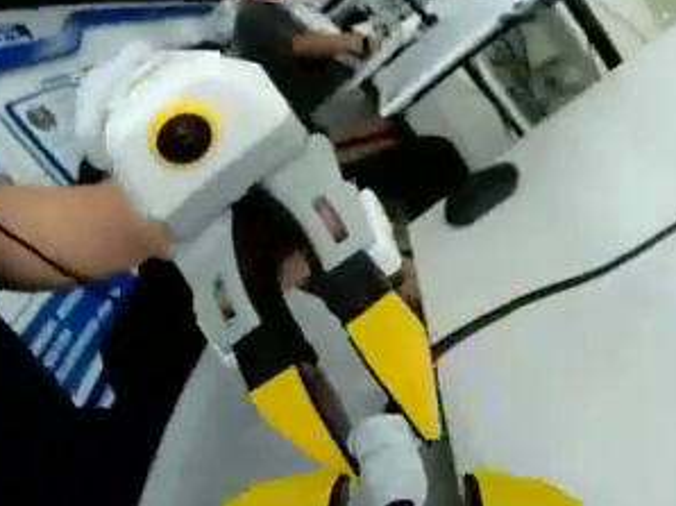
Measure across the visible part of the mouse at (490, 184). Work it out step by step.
Physical span ≈ 10.0 cm
Endpoints: (445, 218), (516, 166)
Apparent span = √((516 − 445)² + (218 − 166)²) = 88 px
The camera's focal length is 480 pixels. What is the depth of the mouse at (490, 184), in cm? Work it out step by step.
Distance = focal length × physical span ÷ apparent span = 480 × 10.0 ÷ 88 = 54.5 cm
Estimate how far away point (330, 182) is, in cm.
17.9
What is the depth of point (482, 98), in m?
1.679
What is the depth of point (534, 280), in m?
0.388
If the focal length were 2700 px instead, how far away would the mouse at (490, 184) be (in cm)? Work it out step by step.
Distance = focal length × physical span ÷ apparent span = 2700 × 10.0 ÷ 88 = 306.8 cm
